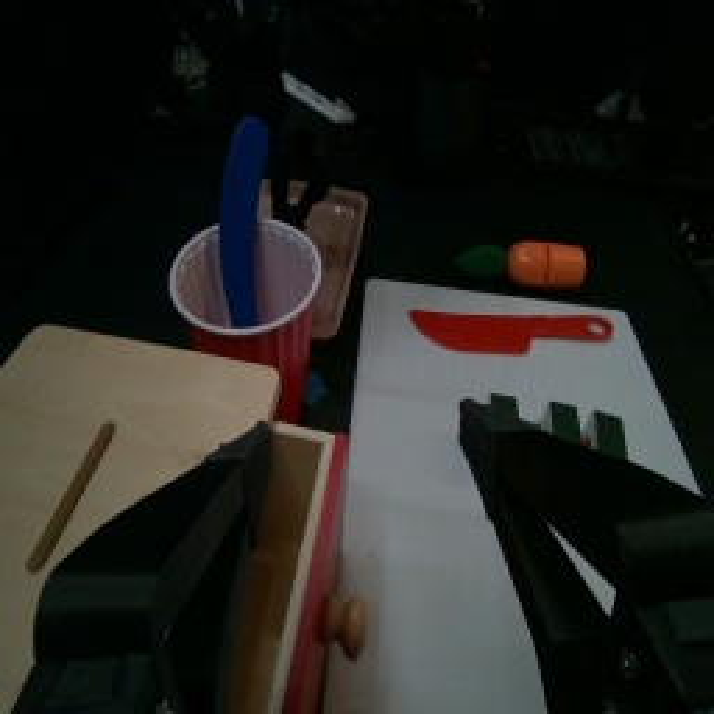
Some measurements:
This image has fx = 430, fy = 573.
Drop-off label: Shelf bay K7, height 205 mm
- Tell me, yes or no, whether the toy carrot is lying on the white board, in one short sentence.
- No, the toy carrot is beyond the far edge of the white board.
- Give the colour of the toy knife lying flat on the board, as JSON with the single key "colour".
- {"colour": "red"}
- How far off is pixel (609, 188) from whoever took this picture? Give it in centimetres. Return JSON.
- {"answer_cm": 56.2}
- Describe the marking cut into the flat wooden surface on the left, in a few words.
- a long, straight slot
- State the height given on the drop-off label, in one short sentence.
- The height on the label is 205 mm.
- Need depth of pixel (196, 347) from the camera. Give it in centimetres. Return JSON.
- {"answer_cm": 26.2}
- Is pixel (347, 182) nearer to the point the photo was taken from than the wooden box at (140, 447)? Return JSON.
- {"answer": false}
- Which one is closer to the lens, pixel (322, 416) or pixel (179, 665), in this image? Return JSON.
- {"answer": "pixel (179, 665)"}
